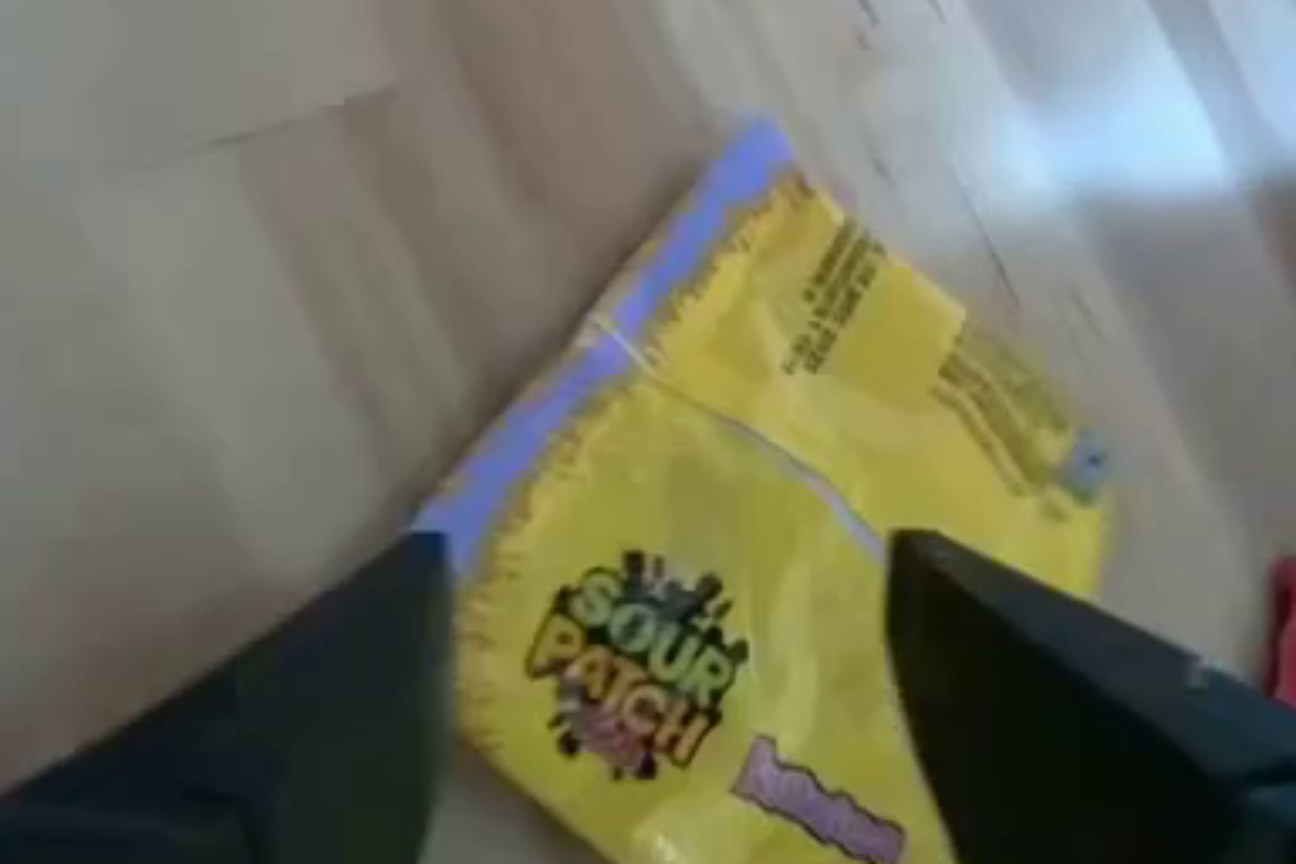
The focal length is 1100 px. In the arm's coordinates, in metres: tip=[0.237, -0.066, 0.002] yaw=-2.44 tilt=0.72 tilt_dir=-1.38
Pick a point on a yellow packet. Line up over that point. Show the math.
Yellow packet: pixel (750, 578)
Where the gripper would land: (644, 581)
Error right in the image ≈ 0.013 m
Error up in the image ≈ 0.000 m
Image right, in the arm's axes = (cos(yaw), sin(yaw)) = (cos(-2.44), sin(-2.44)) = (-0.764, -0.645)
Image up, in the arm's axes = (-sin(yaw), cos(yaw)) = (0.645, -0.764)
Move = error right × image right + error up × image up = 0.013 × (-0.764, -0.645) + 0.000 × (0.645, -0.764) = (-0.010, -0.008) m
Goal = tip + move = (0.237, -0.066) + (-0.010, -0.008) = (0.227, -0.074) m
Distance to move = √((-0.010)² + (-0.008)²) = 0.013 m
Lined up before the move (within 0.02 m)? 0.013 < 0.02, so yes
